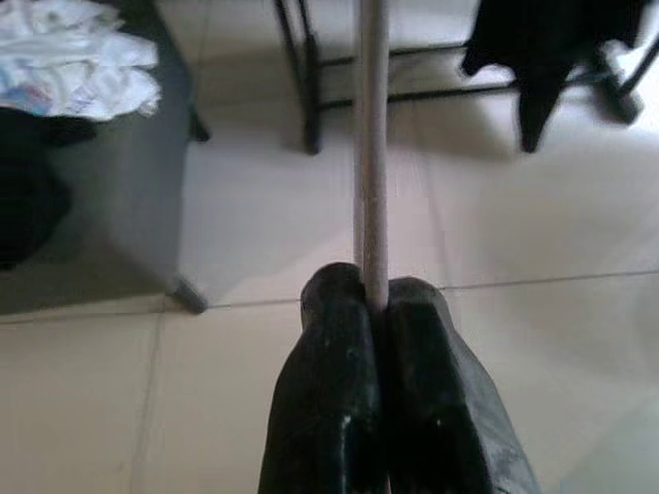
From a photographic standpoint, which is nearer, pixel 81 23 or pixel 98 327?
pixel 81 23

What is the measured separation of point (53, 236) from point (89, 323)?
0.415 meters

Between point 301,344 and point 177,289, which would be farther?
point 177,289

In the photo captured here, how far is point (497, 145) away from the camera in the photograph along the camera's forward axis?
3.059ft

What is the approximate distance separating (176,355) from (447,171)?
68.0cm

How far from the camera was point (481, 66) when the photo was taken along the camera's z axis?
88.4cm

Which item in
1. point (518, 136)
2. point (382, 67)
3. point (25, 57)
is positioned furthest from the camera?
point (518, 136)

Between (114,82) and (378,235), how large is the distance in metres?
0.633

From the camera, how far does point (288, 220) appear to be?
892 mm

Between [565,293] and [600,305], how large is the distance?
0.219 ft

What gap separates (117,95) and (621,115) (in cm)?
101.7

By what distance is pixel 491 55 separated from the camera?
0.834 m

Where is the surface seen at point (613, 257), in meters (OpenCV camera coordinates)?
(0.556, 0.015, 0.818)

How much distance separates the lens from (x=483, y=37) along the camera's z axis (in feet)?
2.707

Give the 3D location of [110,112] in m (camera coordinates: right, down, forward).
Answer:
(-0.302, -0.187, 0.561)

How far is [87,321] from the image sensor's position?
853 mm

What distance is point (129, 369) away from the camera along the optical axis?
2.635 ft

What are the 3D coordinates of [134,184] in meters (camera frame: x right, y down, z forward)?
(-0.278, -0.091, 0.580)

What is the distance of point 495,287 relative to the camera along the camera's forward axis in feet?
2.641

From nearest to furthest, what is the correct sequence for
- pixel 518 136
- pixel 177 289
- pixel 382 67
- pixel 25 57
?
pixel 382 67 → pixel 25 57 → pixel 177 289 → pixel 518 136

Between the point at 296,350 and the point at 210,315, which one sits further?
the point at 210,315

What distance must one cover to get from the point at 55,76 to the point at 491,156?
2.654 ft

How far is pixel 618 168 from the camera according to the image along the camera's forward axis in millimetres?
883
